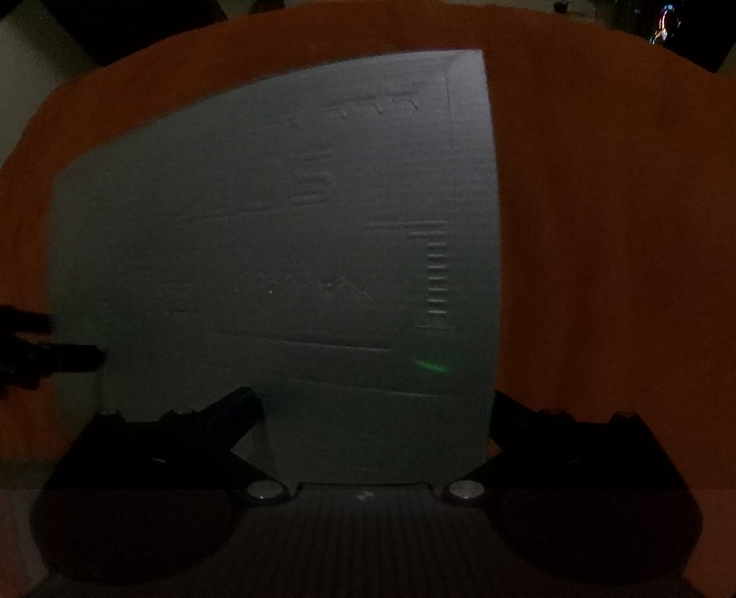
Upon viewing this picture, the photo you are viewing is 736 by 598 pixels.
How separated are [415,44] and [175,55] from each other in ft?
1.746

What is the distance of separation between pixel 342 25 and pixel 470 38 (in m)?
0.206

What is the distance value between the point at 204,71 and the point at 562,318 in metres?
0.652

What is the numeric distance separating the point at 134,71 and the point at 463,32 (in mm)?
738

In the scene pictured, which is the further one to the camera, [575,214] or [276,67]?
[276,67]

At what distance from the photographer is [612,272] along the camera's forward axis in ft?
0.860

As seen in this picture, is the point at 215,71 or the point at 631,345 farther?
the point at 215,71

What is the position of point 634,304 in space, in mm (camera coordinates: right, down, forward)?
(243, -8, 252)

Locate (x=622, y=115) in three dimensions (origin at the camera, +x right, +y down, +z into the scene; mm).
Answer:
(311, -246, 288)

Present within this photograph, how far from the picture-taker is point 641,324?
247 mm

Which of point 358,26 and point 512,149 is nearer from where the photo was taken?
point 512,149

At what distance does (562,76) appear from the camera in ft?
1.028

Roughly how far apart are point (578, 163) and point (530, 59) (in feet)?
0.602

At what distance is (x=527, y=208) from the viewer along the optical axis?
28.9 cm

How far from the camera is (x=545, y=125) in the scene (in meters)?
0.304

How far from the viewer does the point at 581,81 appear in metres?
0.307

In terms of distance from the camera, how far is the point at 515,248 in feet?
0.932

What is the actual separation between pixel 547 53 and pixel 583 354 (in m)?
0.403

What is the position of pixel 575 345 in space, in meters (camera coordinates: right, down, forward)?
(0.174, 0.028, 0.257)

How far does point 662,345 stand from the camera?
0.238 metres

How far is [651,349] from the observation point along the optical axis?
0.241m
